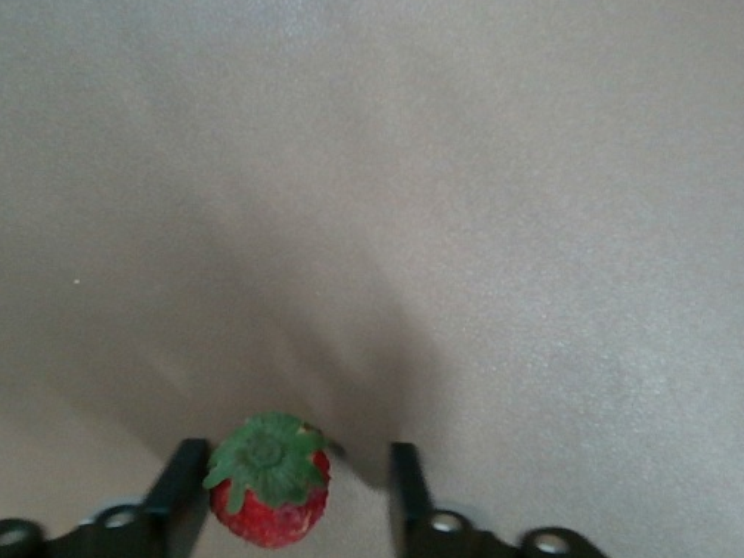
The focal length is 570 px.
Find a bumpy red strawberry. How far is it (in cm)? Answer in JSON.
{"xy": [267, 473], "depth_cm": 13.7}
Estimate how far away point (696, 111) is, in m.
0.14
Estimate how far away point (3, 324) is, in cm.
15.9
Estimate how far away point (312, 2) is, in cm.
14.0
